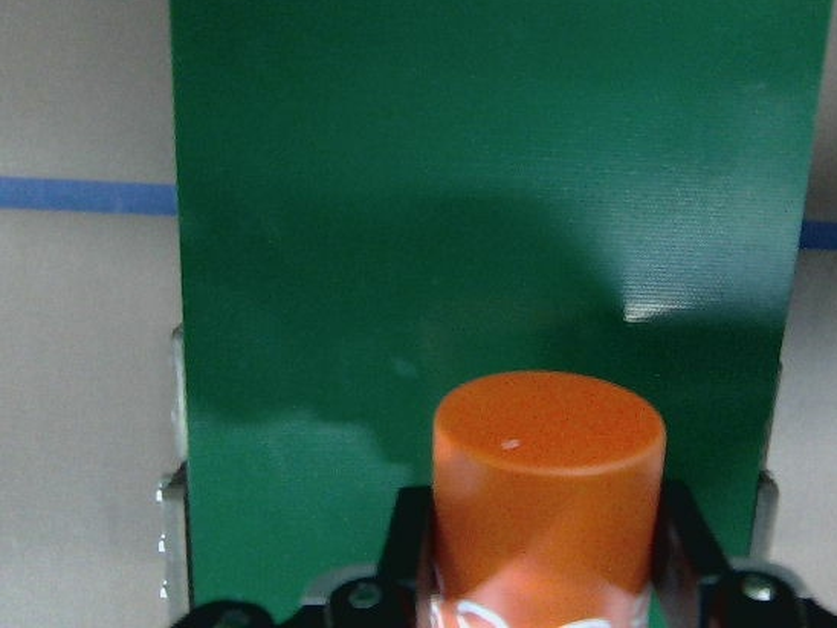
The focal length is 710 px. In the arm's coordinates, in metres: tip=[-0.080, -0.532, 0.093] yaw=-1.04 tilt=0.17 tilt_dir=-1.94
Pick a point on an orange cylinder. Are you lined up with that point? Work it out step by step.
Orange cylinder: at (547, 459)
Going straight down, the gripper lands at: (547, 517)
Offset right in the image ~ -0.004 m
Offset up in the image ~ 0.028 m
Image right, in the arm's axes = (cos(yaw), sin(yaw)) = (cos(-1.04), sin(-1.04)) = (0.506, -0.862)
Image up, in the arm's axes = (-sin(yaw), cos(yaw)) = (0.862, 0.506)
Move = offset right * image right + offset up * image up = -0.004 * (0.506, -0.862) + 0.028 * (0.862, 0.506) = (0.022, 0.018) m
Target = tip + move = (-0.080, -0.532) + (0.022, 0.018) = (-0.058, -0.514) m
Distance to move = sqrt(0.022**2 + 0.018**2) = 0.028 m
Lined up (within 0.02 m)? 0.028 >= 0.02, so no
